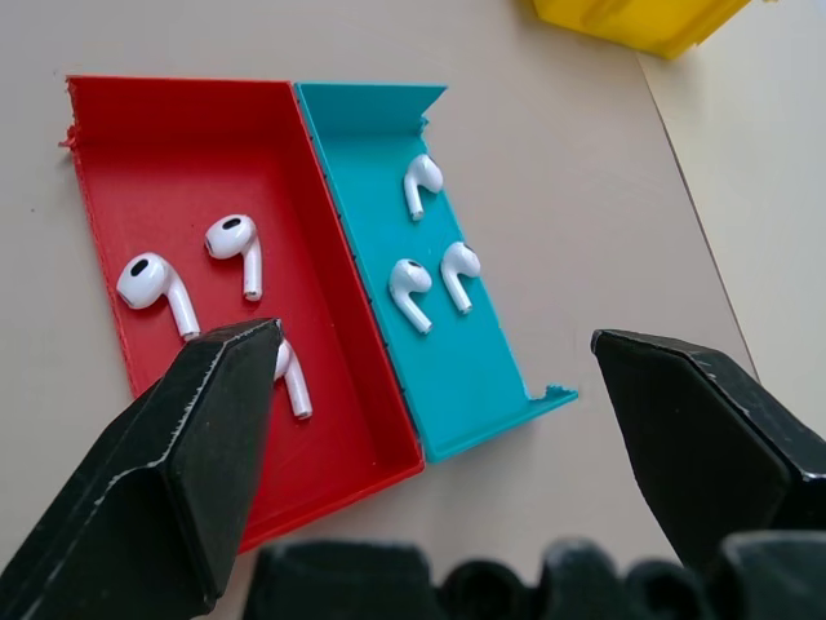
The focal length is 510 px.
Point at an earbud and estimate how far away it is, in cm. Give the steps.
Location: (147, 278)
Edges: (124, 268), (194, 311)
Apparent span = √((194 - 124)² + (311 - 268)²) = 82 px
Real span ≈ 2.4 cm
Depth = focal length × real span / apparent span = 510 × 2.4 / 82 = 14.9 cm
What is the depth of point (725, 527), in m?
0.068
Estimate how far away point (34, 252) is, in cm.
15.5
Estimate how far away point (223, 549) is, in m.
0.071
